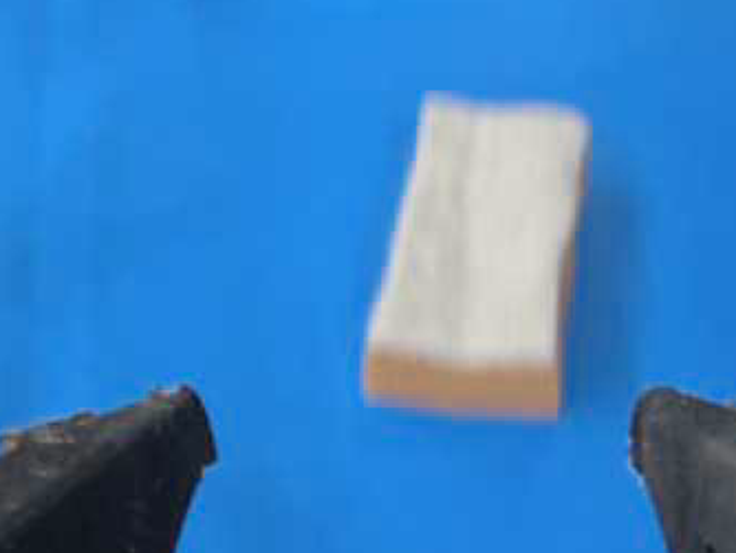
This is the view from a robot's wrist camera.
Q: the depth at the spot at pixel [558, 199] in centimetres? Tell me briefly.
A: Roughly 44.9 cm from the viewpoint.
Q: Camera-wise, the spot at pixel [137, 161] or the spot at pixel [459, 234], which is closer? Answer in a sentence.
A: The spot at pixel [459, 234] is nearer.
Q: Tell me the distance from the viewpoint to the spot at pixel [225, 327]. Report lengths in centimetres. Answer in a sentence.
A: That's 45.6 cm.
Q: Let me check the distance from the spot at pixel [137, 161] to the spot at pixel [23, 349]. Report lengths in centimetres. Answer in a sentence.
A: It's about 8.7 cm.
